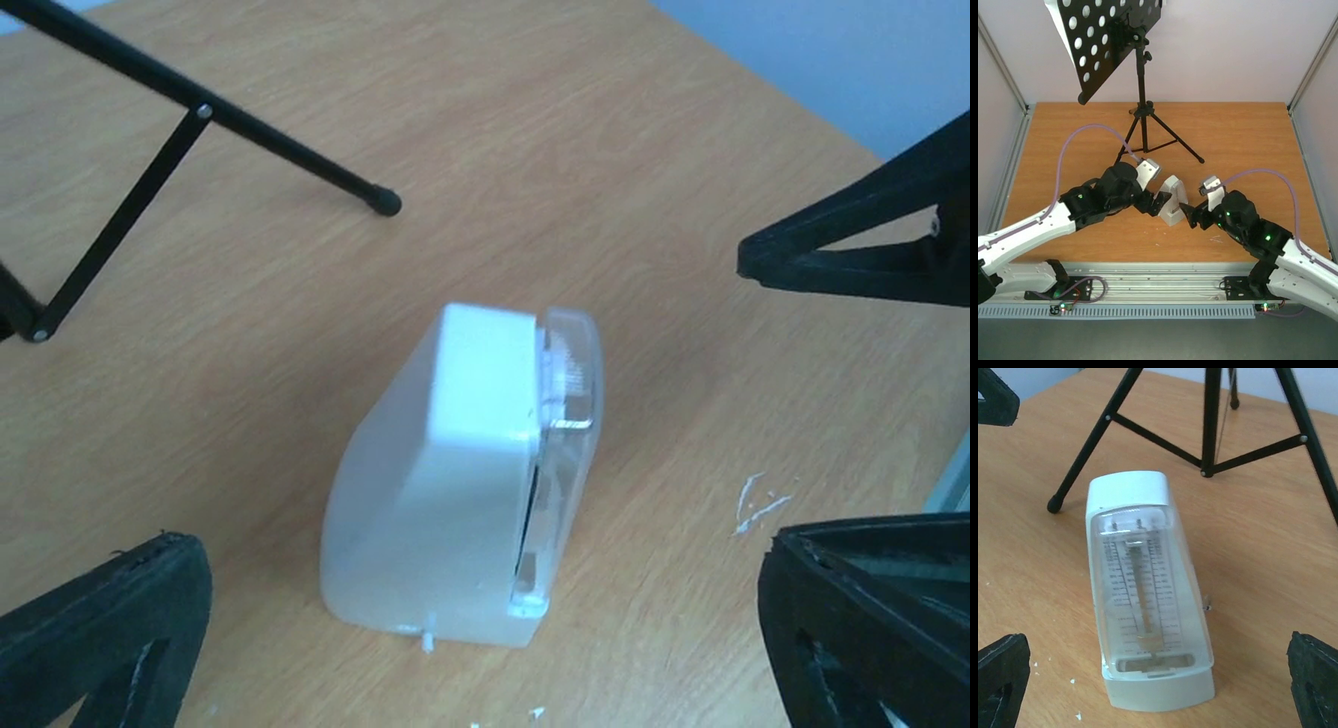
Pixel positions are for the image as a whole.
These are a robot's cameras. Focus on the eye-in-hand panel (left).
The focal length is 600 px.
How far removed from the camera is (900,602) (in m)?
0.068

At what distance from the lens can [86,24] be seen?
0.736ft

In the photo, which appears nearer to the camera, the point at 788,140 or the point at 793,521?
the point at 793,521

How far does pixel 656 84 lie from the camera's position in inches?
21.10

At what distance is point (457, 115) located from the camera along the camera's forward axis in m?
0.478

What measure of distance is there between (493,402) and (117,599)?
8.3 cm

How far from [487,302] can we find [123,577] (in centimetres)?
32.8

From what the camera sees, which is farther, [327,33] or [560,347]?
[327,33]

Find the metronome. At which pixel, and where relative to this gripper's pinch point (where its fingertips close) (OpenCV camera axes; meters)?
(470, 470), offset (-0.003, -0.006, 0.051)

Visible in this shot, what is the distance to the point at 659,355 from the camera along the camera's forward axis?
0.392m

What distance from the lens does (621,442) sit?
14.07 inches

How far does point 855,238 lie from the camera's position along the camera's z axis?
440mm

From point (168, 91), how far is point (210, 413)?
166 millimetres

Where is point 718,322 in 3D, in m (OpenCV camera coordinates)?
(0.166, -0.026, 0.412)

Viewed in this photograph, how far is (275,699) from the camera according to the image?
0.887 feet

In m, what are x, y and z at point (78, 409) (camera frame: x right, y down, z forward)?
(-0.220, 0.028, 0.322)

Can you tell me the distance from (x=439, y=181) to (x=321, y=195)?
87 mm

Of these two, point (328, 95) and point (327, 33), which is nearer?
point (328, 95)
